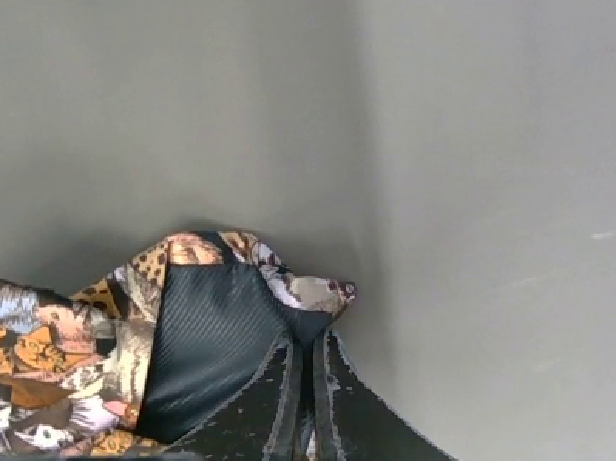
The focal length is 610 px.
### Tell me how far into the scene the spot at (x=10, y=222) sits, measured from the camera. I need it in millimeters. A rough figure will do.
152

### What distance is the spot at (x=159, y=222) from the camera at? I need it in millimeters. A rough figure will do.
147

### If I drew a straight line from the spot at (x=121, y=438) to the spot at (x=159, y=222), how long would it be? I need it in millimeters. A rough figure will do.
51

### The spot at (x=111, y=201) is less than 80 mm from camera, true?
No

### The spot at (x=132, y=378): more than 60 mm from the lens or not?
Yes

### Next, the distance between the spot at (x=104, y=272) and the spot at (x=10, y=222). I need it in millimeters. A rough figure will do.
26

